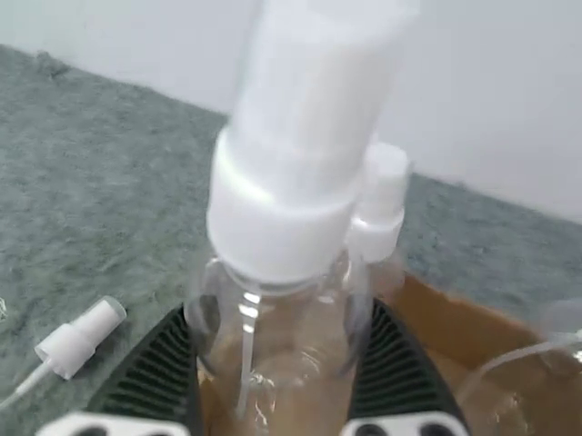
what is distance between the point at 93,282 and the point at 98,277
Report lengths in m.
0.004 m
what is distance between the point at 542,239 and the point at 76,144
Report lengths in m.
0.399 m
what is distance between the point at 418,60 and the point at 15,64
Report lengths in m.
0.412 m
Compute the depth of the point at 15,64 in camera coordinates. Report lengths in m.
0.432 m
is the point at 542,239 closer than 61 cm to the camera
Yes
